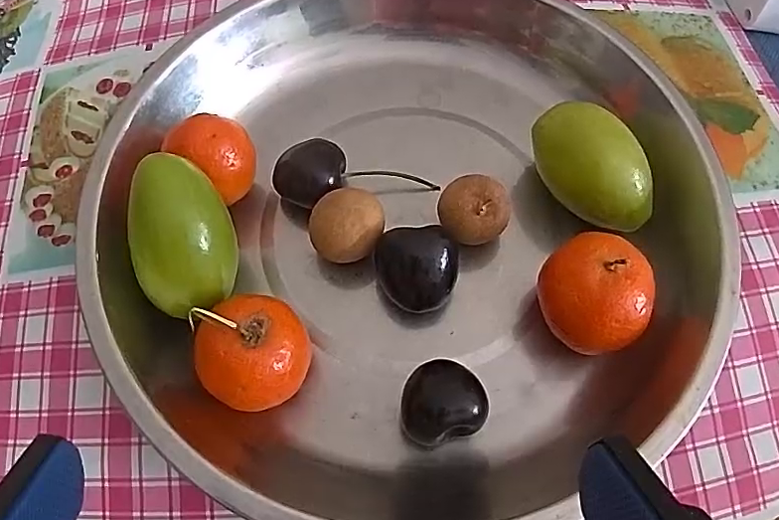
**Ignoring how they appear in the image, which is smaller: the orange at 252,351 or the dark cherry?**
The dark cherry.

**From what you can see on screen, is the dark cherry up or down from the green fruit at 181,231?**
Down.

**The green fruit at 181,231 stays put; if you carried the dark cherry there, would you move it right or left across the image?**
Left.

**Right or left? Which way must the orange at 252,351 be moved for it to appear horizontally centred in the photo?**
Right.

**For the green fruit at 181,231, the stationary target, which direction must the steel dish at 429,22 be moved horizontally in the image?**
Left.

